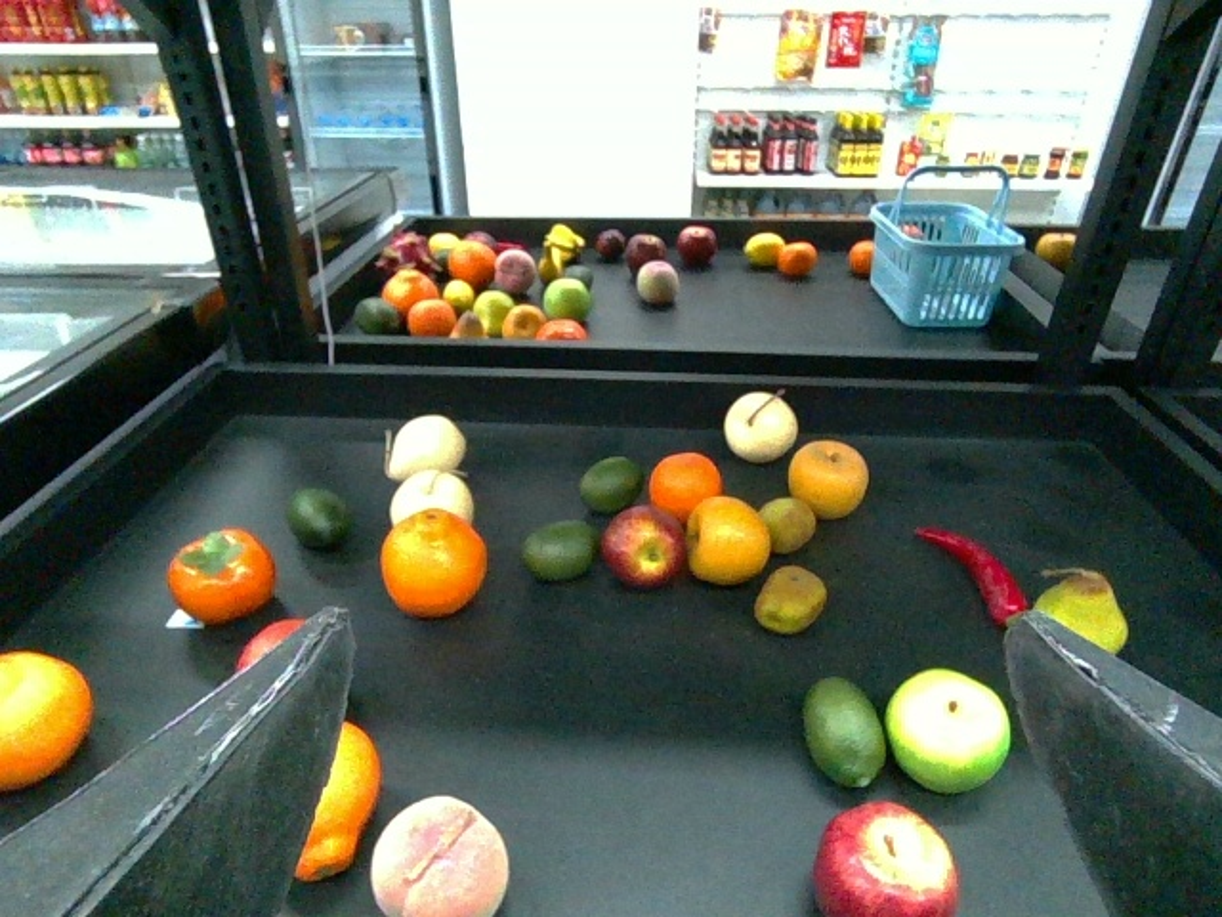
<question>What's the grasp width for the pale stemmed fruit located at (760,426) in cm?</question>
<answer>approximately 9.0 centimeters</answer>
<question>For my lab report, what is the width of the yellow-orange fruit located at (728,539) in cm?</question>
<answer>approximately 8.0 centimeters</answer>
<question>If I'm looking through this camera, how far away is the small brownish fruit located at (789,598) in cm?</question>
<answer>approximately 68.3 centimeters</answer>
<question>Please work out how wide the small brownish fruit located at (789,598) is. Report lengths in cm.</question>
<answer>approximately 5.8 centimeters</answer>
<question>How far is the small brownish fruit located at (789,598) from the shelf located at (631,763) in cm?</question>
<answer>approximately 20.7 centimeters</answer>
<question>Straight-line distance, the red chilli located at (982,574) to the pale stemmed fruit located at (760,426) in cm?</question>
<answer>approximately 29.9 centimeters</answer>
